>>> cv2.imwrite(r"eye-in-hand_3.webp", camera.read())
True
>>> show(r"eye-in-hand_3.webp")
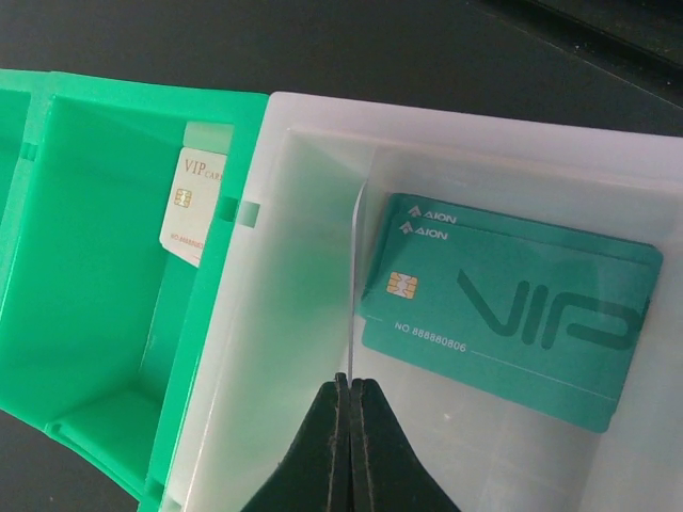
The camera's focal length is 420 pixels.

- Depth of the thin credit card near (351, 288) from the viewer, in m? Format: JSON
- {"value_m": 0.156}
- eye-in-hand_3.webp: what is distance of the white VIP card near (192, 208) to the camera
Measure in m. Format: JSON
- {"value_m": 0.218}
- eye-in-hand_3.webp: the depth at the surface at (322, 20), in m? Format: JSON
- {"value_m": 0.208}
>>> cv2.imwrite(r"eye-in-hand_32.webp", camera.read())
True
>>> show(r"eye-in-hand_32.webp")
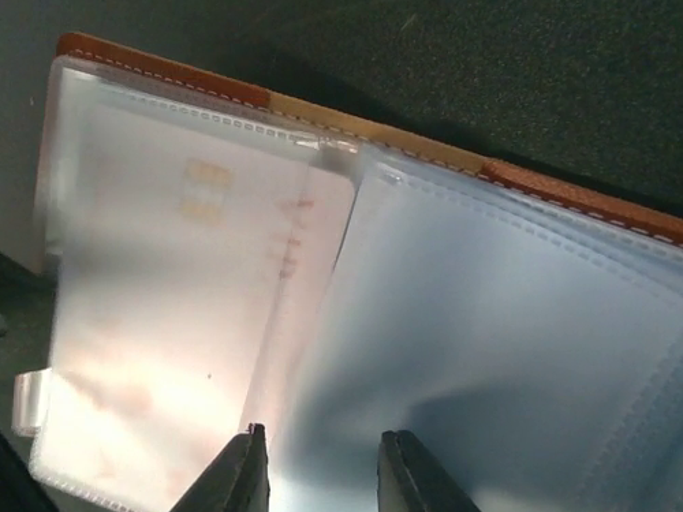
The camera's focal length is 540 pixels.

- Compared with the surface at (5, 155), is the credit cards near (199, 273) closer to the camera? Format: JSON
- {"value": true}
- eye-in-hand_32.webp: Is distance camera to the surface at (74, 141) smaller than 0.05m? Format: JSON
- {"value": false}
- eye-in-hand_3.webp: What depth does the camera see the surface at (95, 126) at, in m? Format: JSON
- {"value_m": 0.185}
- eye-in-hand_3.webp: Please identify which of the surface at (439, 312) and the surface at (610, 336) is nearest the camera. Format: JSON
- {"value": "surface at (610, 336)"}
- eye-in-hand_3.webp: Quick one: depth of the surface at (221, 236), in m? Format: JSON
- {"value_m": 0.121}
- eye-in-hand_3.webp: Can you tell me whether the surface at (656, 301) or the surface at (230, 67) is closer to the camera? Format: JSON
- {"value": "surface at (656, 301)"}
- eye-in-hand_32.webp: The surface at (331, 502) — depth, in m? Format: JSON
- {"value_m": 0.100}
